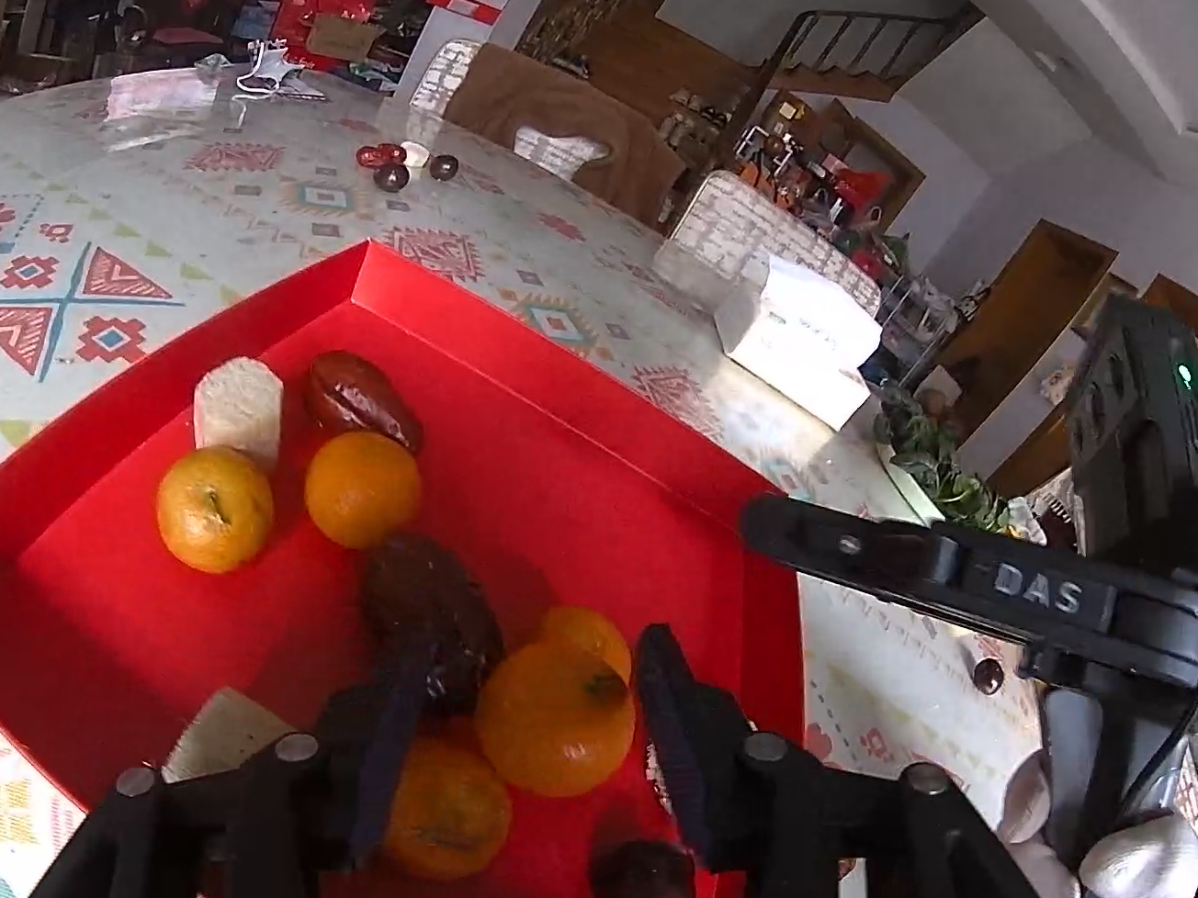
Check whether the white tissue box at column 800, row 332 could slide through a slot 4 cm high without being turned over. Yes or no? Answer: No
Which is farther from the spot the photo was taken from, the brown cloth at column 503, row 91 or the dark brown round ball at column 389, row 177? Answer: brown cloth
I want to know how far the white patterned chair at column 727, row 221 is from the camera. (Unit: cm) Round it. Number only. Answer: 84
